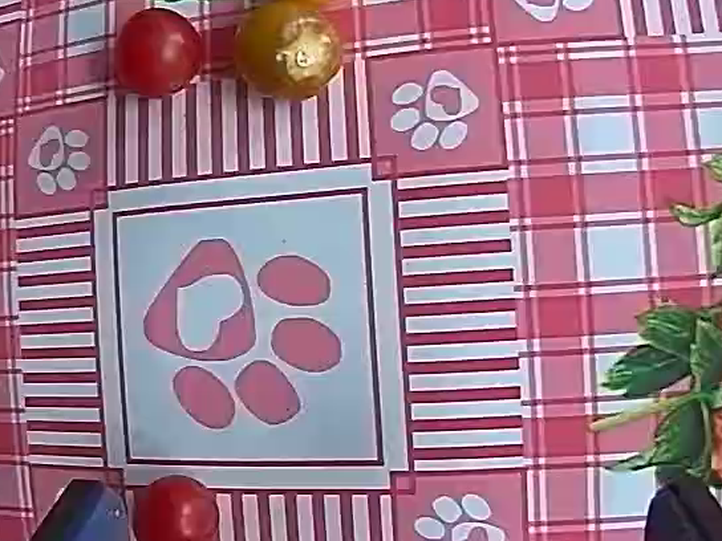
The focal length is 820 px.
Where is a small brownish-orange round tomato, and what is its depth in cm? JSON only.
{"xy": [288, 53], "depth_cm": 16.9}
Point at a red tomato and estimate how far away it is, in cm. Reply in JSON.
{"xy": [155, 47], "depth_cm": 17.8}
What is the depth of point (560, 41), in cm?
17.5
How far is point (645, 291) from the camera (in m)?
0.170
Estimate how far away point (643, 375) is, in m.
0.170
